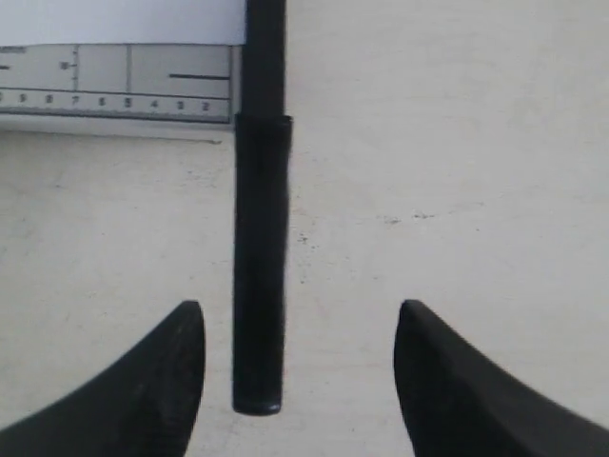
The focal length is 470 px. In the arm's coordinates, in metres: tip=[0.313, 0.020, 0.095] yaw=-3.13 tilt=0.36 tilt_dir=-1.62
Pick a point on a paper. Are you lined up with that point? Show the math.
Paper: pixel (29, 21)
Going straight down, the gripper lands at: (291, 275)
Offset right in the image ≈ -0.107 m
Offset up in the image ≈ 0.103 m
Image right, in the arm's axes = (cos(yaw), sin(yaw)) = (cos(-3.13), sin(-3.13)) = (-1.000, -0.012)
Image up, in the arm's axes = (-sin(yaw), cos(yaw)) = (0.012, -1.000)
Move = offset right · image right + offset up · image up = -0.107 · (-1.000, -0.012) + 0.103 · (0.012, -1.000) = (0.108, -0.102) m
New position = tip + move = (0.313, 0.020) + (0.108, -0.102) = (0.421, -0.082) m
Length of the move = √(0.108² + (-0.102)²) = 0.149 m
Lined up (within 0.02 m)? 0.149 ≥ 0.02, so no
